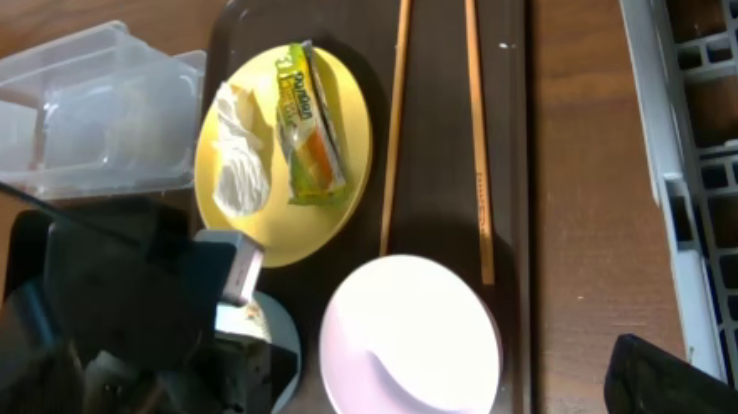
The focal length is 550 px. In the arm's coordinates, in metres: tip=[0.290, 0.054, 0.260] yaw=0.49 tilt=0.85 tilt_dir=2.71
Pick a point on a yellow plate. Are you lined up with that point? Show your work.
Yellow plate: at (292, 230)
Going straight down, the gripper lands at: (600, 329)
Offset right in the picture ≈ -0.220 m
Offset up in the picture ≈ 0.072 m
Picture right, in the arm's axes = (cos(yaw), sin(yaw)) = (cos(0.49), sin(0.49)) = (0.882, 0.471)
Picture up, in the arm's axes = (-sin(yaw), cos(yaw)) = (-0.471, 0.882)
Move = offset right × picture right + offset up × picture up = -0.220 × (0.882, 0.471) + 0.072 × (-0.471, 0.882) = (-0.228, -0.040) m
New position = tip + move = (0.290, 0.054) + (-0.228, -0.040) = (0.062, 0.014) m
Distance to move = √((-0.228)² + (-0.040)²) = 0.231 m
Lined up (within 0.02 m)? 0.231 ≥ 0.02, so no
